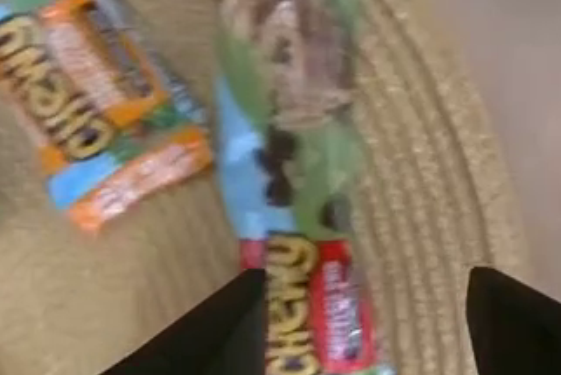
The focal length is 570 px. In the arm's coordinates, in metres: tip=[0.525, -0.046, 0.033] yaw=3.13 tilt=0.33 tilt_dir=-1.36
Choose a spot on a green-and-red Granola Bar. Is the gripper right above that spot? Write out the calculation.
Green-and-red Granola Bar: pixel (304, 192)
Spot straight below the gripper: (361, 266)
Gap right in the image: about -0.013 m
Gap up in the image: about 0.018 m
Image right, in the arm's axes = (cos(yaw), sin(yaw)) = (cos(3.13), sin(3.13)) = (-1.000, 0.012)
Image up, in the arm's axes = (-sin(yaw), cos(yaw)) = (-0.012, -1.000)
Move = gap right * image right + gap up * image up = -0.013 * (-1.000, 0.012) + 0.018 * (-0.012, -1.000) = (0.013, -0.018) m
New position = tip + move = (0.525, -0.046) + (0.013, -0.018) = (0.538, -0.064) m
Length of the move = sqrt(0.013^2 + (-0.018)^2) = 0.022 m
Lined up (within 0.02 m)? 0.022 >= 0.02, so no
